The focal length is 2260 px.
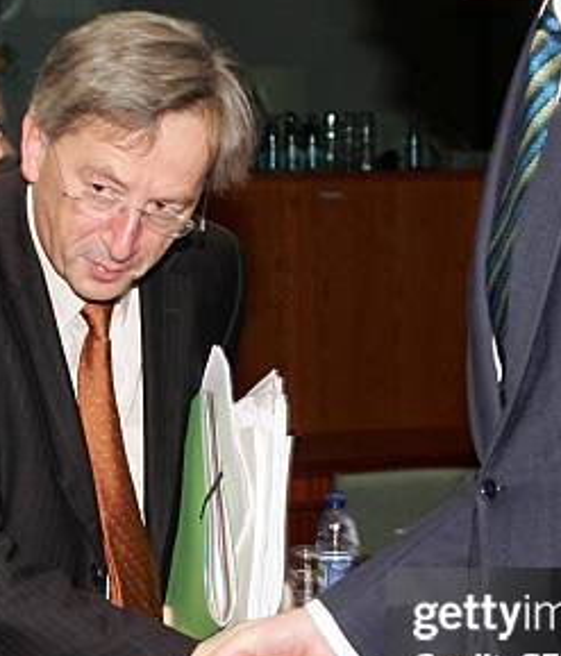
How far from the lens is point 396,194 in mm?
7858

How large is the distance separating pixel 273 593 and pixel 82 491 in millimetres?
260

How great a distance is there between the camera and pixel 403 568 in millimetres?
2244

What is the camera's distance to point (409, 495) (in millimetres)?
4485

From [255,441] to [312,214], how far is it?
17.3ft

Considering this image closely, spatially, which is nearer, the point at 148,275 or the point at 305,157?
the point at 148,275

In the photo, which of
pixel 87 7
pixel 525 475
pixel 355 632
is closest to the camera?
pixel 525 475

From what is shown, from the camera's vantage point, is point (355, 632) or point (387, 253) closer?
point (355, 632)

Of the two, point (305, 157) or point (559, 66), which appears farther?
point (305, 157)

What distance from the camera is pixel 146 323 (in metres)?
2.66

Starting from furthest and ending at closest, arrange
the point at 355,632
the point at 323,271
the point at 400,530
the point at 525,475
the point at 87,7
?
1. the point at 87,7
2. the point at 323,271
3. the point at 400,530
4. the point at 355,632
5. the point at 525,475

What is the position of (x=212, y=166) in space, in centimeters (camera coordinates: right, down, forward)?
(-8, -18, 255)

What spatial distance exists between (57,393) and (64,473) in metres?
0.09

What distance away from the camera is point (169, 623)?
8.95 feet

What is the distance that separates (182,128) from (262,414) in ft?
1.11

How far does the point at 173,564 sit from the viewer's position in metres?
2.70

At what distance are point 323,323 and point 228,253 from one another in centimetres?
502

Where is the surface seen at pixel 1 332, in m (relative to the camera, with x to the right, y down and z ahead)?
(-0.30, 0.01, 2.45)

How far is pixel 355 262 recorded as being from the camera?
7828 millimetres

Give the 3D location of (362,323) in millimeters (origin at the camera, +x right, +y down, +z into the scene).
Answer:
(285, -16, 7875)

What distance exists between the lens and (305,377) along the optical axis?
7829mm

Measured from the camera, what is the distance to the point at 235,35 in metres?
9.95

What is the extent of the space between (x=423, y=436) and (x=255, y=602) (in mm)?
3127
